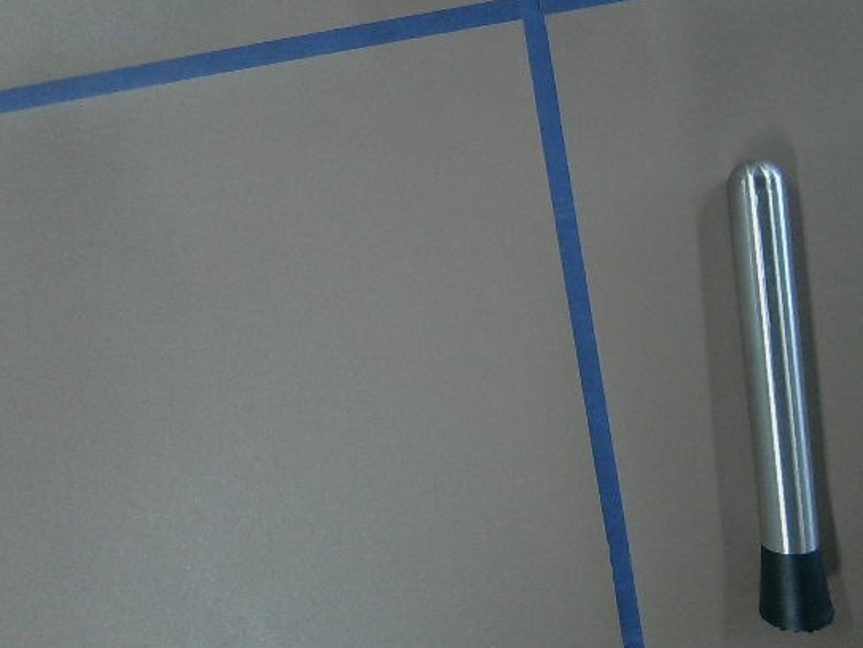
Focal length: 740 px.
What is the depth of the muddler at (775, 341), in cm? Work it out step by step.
Real span ≈ 21.1 cm
Edges: (762, 161), (798, 630)
Span in the image = √((798 - 762)² + (630 - 161)²) = 470 px
Distance = focal length × real span / span in the image = 740 × 21.1 / 470 = 33.2 cm
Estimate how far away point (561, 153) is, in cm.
33.3
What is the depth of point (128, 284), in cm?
34.2
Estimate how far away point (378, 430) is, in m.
0.348
